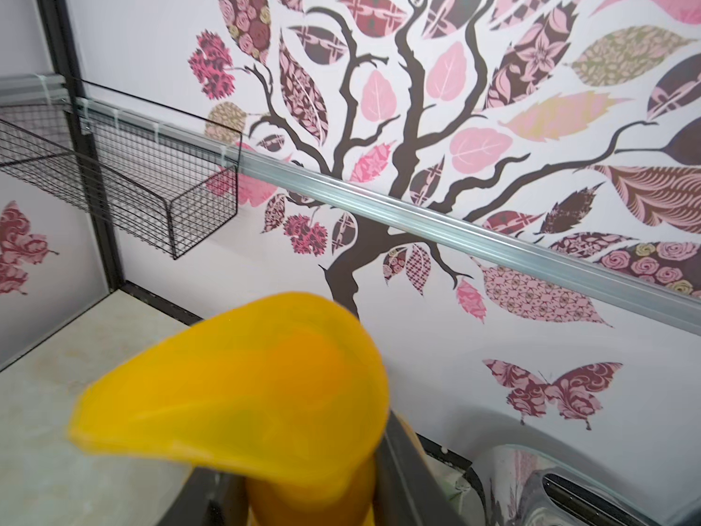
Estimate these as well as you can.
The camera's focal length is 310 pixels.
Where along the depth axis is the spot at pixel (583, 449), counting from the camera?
615 millimeters
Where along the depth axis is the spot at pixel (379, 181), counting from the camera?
465 millimeters
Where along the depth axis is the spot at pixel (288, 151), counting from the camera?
477 millimeters
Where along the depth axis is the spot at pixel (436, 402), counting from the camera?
662 millimeters
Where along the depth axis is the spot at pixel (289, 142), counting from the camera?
469 millimeters
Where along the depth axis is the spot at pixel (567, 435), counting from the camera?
612 millimeters
